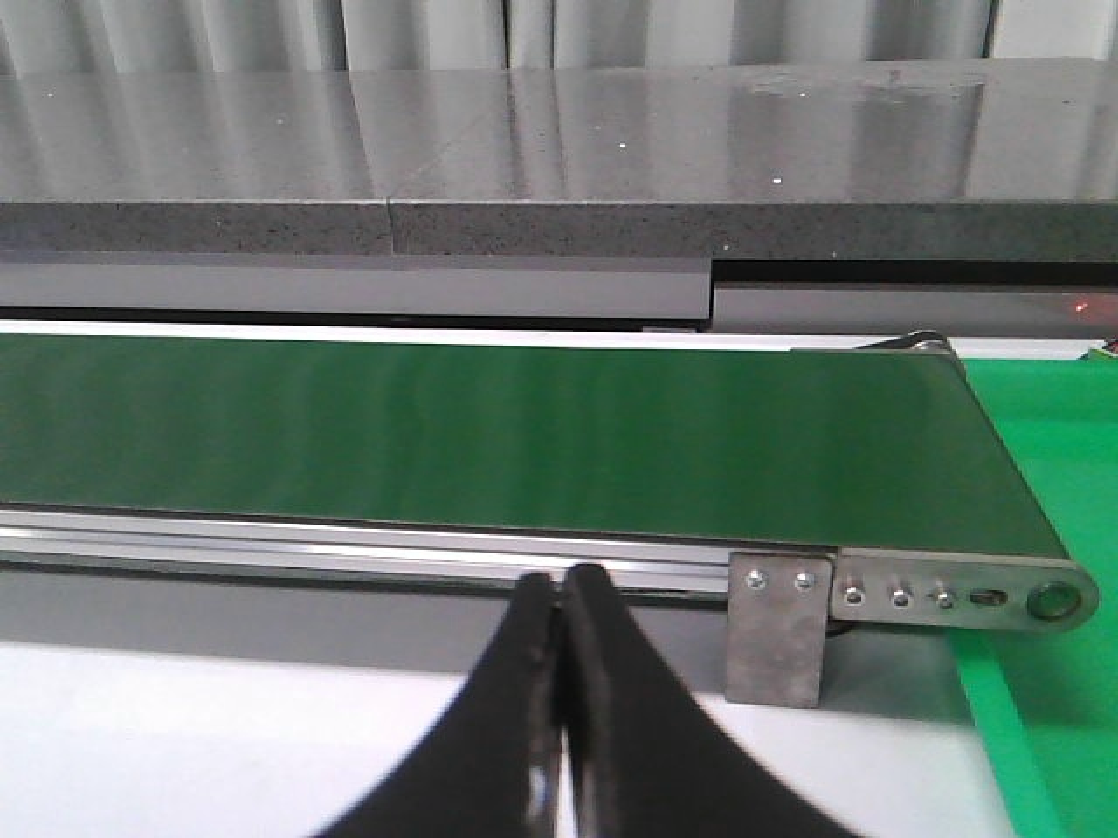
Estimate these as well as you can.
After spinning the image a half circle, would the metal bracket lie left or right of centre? left
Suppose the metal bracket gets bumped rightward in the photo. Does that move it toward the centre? no
